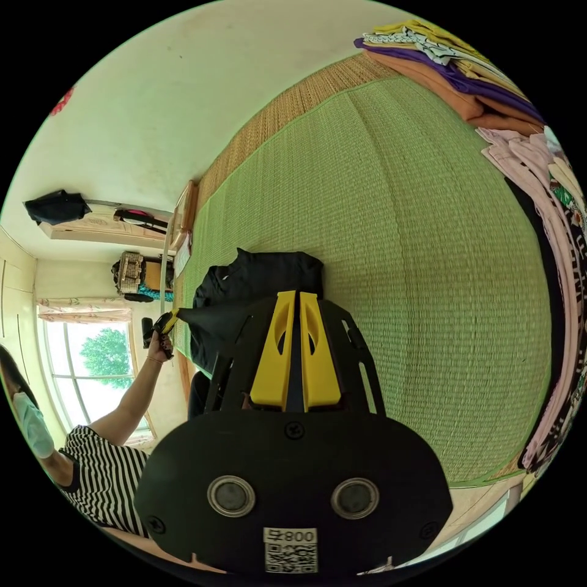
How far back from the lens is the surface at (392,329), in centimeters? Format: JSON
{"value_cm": 22.3}

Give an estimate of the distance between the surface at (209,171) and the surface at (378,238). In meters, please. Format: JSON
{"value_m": 1.155}

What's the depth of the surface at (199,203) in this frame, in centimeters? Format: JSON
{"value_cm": 88.8}

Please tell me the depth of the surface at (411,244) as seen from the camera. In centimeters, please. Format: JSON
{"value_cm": 20.6}

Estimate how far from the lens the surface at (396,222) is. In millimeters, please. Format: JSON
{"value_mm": 219}

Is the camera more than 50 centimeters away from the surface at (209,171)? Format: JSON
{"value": true}

